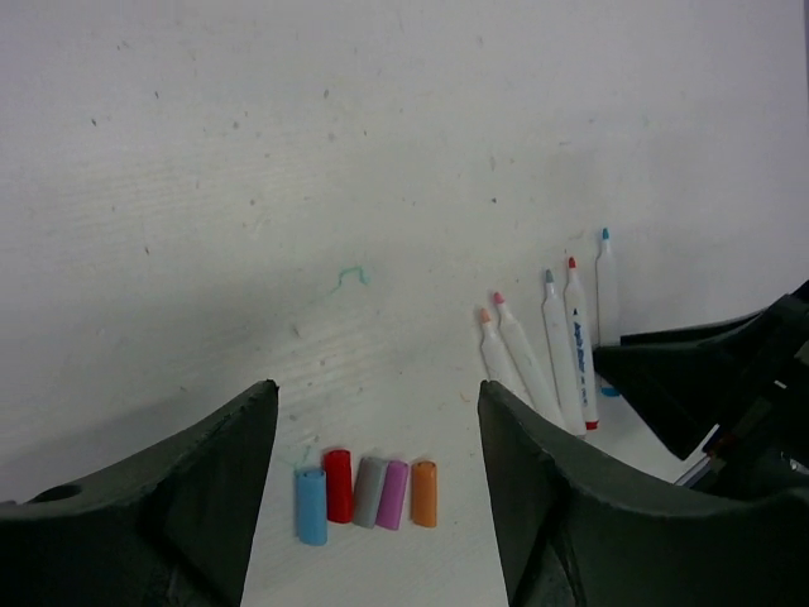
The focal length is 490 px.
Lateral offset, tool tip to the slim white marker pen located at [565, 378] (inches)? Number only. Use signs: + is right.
+4.2
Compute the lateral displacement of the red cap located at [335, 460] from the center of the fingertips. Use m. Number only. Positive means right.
-0.026
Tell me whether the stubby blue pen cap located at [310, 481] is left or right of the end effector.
left
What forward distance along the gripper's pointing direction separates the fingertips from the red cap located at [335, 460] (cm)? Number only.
1.6
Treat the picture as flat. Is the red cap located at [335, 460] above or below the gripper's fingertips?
below
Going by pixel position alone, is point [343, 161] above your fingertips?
yes
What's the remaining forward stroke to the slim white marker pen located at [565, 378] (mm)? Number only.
93
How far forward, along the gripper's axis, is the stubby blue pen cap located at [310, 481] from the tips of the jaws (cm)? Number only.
0.6
